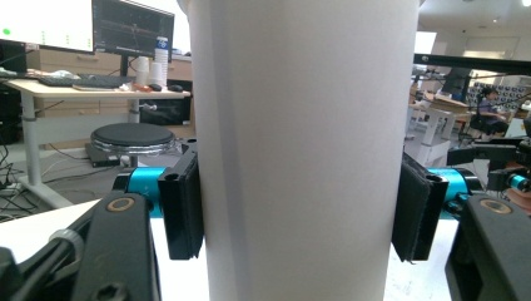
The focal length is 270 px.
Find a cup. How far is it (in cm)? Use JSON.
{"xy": [301, 151], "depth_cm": 6.4}
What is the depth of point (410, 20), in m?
0.065
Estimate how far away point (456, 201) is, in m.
0.078
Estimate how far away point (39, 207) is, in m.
1.357
